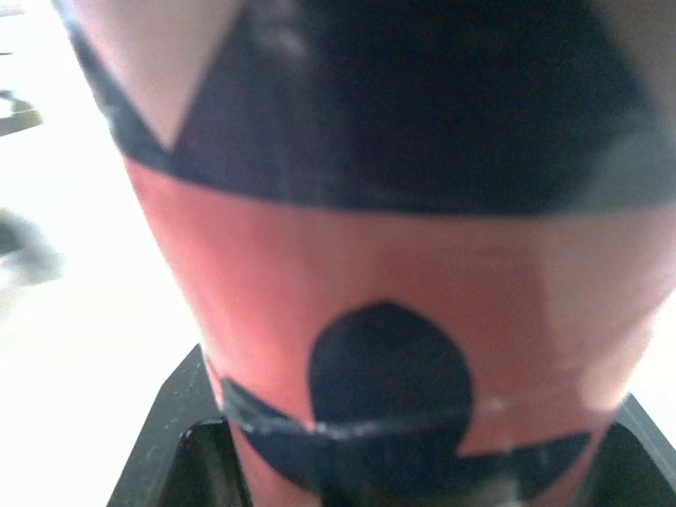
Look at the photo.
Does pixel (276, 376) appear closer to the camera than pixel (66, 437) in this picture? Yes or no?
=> Yes.
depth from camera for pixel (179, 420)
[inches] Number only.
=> 2.5
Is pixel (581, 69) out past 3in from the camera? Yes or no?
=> No.
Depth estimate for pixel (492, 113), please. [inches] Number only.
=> 1.9
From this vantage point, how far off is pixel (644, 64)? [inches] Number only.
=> 1.9
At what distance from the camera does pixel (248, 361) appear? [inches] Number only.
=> 2.4
